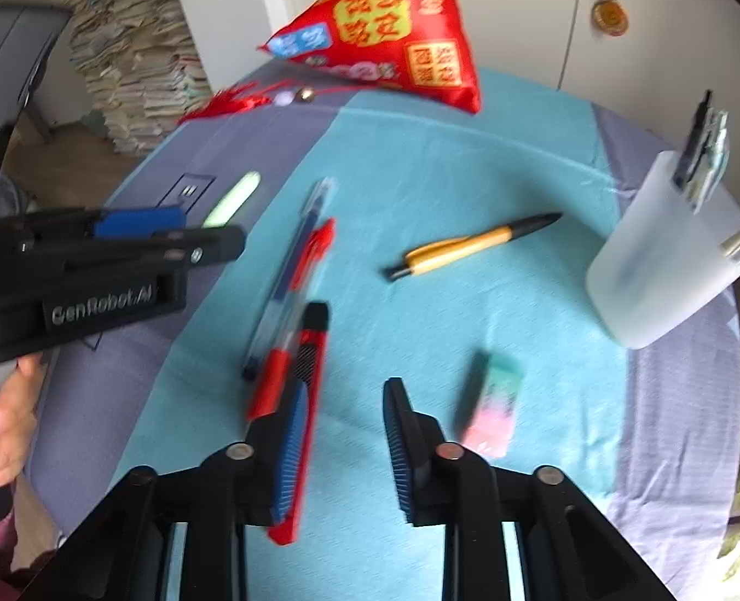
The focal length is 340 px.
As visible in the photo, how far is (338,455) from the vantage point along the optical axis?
14.2 centimetres

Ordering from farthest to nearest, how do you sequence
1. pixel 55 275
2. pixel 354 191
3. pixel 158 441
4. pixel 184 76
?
1. pixel 184 76
2. pixel 354 191
3. pixel 158 441
4. pixel 55 275

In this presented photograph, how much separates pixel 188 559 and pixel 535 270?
0.208 meters

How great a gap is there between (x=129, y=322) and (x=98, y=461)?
0.138m

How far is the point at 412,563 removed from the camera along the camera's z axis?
11.6cm

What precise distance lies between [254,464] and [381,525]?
88 mm

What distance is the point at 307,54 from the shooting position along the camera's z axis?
248 mm

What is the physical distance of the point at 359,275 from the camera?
7.49 inches

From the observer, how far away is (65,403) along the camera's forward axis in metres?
0.151

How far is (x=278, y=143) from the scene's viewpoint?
0.257 m

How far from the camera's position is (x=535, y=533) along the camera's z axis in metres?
0.054

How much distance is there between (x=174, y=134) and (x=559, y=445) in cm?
41.8

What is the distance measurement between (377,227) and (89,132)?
2395mm

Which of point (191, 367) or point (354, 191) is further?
point (354, 191)

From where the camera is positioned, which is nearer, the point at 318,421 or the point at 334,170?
the point at 318,421

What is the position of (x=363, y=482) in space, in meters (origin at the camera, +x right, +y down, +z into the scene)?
(-0.002, 0.082, 0.136)

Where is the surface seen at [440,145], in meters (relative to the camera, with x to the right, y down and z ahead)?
(0.058, -0.122, 0.244)

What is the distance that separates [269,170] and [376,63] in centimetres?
14.1

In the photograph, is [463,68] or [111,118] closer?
[463,68]

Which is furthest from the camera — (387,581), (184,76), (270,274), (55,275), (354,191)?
(184,76)

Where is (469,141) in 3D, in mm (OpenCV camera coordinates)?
(83, -129, 246)

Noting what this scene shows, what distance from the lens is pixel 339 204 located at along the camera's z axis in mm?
218

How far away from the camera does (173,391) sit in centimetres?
15.8
